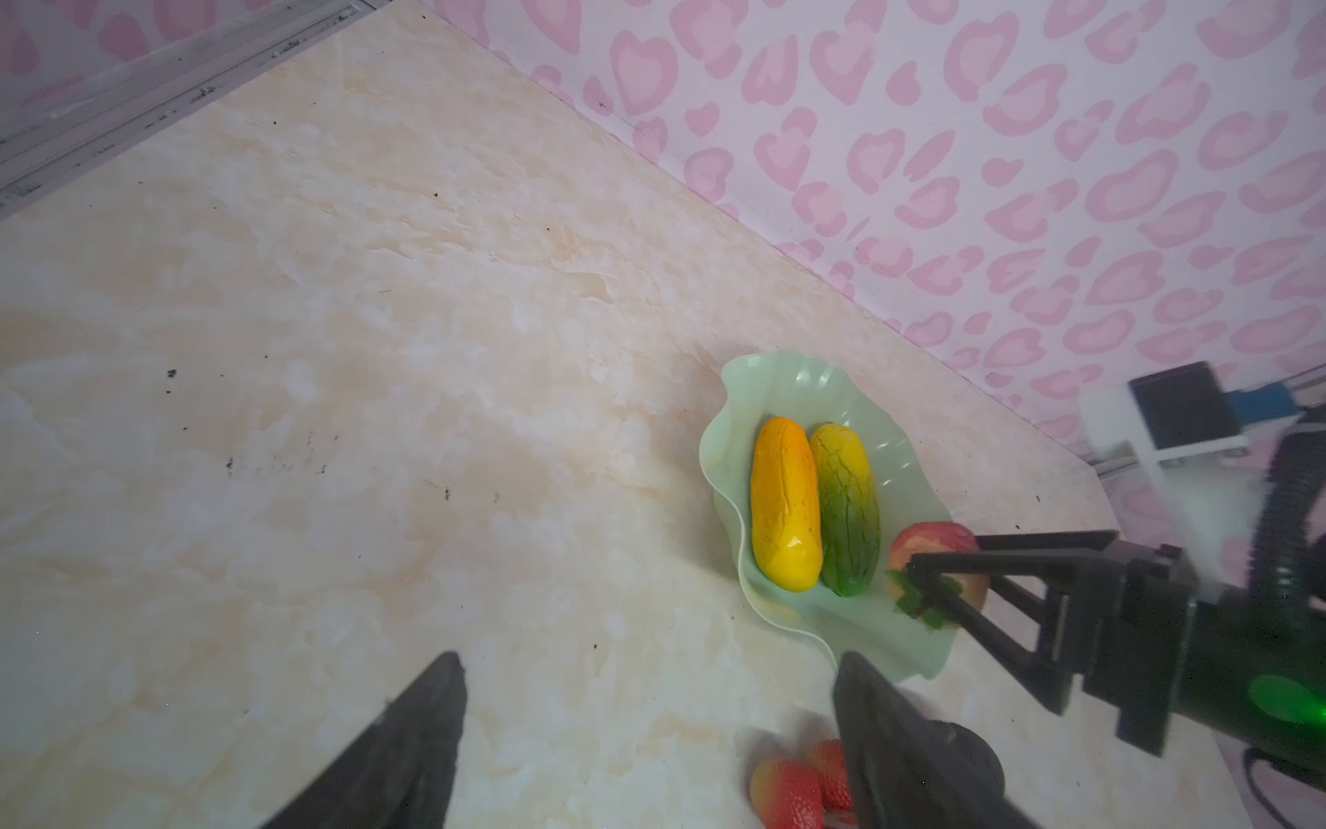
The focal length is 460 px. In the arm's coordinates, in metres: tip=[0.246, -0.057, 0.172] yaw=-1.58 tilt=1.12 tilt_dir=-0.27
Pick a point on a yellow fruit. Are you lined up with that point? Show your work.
Yellow fruit: pixel (784, 490)
Where the gripper would land, going straight down: (471, 720)
Error right in the picture ≈ 0.175 m
Error up in the picture ≈ 0.127 m
Picture right, in the arm's axes = (cos(yaw), sin(yaw)) = (cos(-1.58), sin(-1.58)) = (-0.009, -1.000)
Picture up, in the arm's axes = (-sin(yaw), cos(yaw)) = (1.000, -0.009)
Move = error right × picture right + error up × picture up = 0.175 × (-0.009, -1.000) + 0.127 × (1.000, -0.009) = (0.125, -0.176) m
Target = tip + move = (0.246, -0.057) + (0.125, -0.176) = (0.371, -0.233) m
Length of the move = √(0.125² + (-0.176)²) = 0.216 m
Lined up (within 0.02 m)? 0.216 ≥ 0.02, so no
